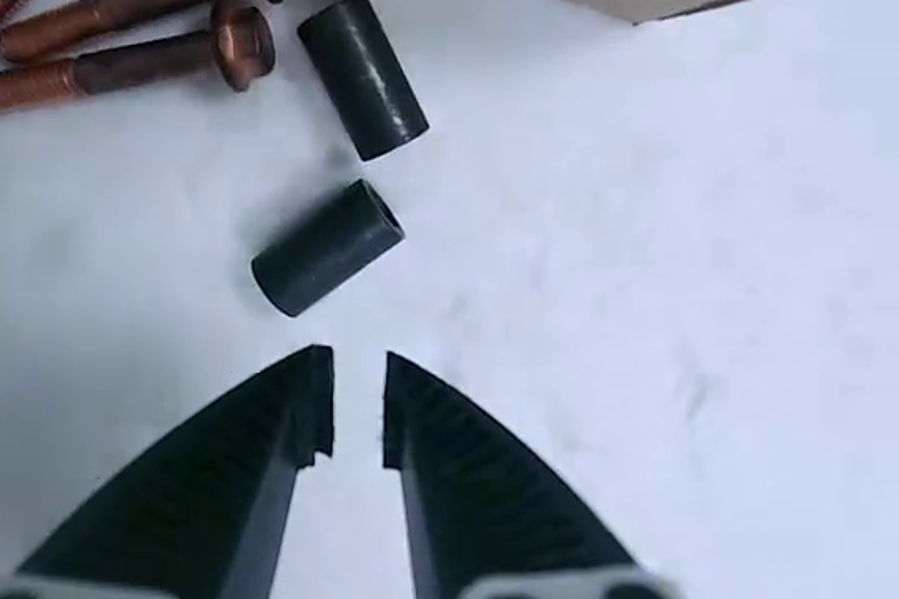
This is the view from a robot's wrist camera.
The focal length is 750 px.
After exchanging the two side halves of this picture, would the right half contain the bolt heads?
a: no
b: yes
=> b: yes
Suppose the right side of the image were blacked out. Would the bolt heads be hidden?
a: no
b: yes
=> a: no
